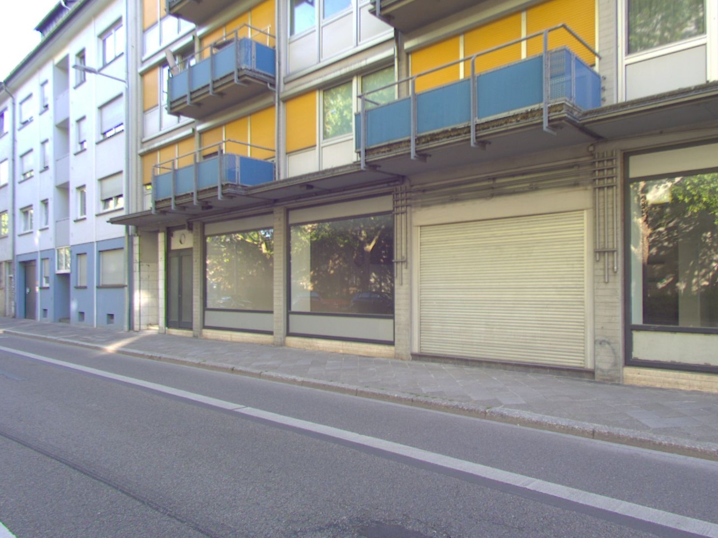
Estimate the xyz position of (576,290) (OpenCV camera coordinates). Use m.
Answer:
(3.42, 0.33, 8.18)

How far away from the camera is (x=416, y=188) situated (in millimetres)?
10176

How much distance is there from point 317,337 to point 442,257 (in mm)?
3879

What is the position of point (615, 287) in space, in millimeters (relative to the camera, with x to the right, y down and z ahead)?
(3784, 274, 7638)

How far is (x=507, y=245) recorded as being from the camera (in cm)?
904

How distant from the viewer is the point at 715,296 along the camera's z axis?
517 inches

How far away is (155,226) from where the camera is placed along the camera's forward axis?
18.0 meters

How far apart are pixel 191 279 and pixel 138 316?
3647 mm

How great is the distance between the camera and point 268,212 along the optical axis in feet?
45.3

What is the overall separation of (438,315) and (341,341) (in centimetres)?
270

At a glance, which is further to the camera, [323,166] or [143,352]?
[143,352]

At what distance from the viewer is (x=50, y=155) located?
25732 mm

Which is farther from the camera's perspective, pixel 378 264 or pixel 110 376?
pixel 378 264

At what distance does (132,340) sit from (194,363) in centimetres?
581

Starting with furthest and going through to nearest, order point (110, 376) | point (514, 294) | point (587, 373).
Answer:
point (110, 376) > point (514, 294) > point (587, 373)

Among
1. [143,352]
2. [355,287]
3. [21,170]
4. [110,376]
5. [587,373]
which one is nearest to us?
[587,373]

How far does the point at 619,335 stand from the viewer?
24.9ft

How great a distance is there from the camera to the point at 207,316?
15.8 metres

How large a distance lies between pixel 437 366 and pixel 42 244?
78.2 feet

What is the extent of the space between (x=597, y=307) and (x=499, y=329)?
70.3 inches

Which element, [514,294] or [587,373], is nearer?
[587,373]

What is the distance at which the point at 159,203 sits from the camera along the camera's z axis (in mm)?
14857

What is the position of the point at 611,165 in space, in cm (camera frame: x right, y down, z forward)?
(372, -148, 768)
